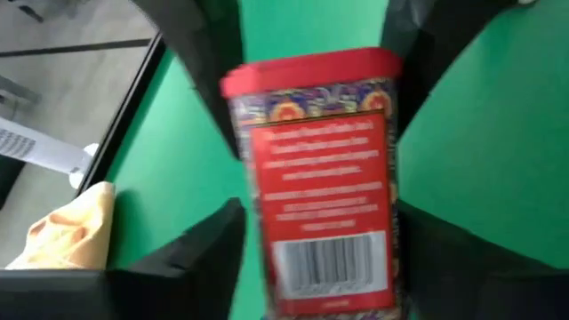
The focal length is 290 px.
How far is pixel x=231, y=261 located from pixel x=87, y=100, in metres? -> about 2.560 metres
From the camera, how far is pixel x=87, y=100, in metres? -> about 2.123 metres
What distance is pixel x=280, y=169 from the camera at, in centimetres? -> about 6.5 centimetres
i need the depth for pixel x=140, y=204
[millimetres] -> about 363 millimetres
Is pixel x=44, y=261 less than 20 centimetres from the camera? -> no
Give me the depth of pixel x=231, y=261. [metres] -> about 0.085 metres
